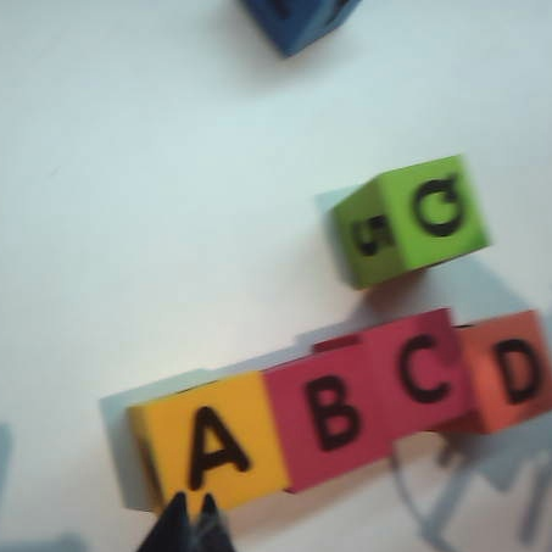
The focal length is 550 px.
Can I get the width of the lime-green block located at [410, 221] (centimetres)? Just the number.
5
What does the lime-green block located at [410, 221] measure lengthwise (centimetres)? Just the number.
8
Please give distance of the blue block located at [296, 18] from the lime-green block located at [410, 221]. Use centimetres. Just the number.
12
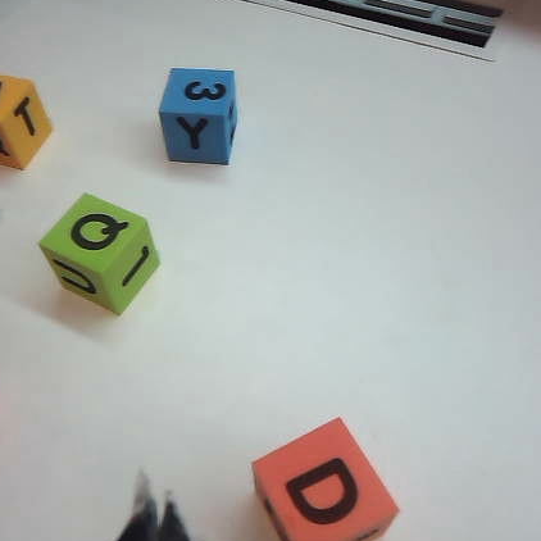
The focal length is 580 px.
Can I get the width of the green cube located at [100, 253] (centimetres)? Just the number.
7
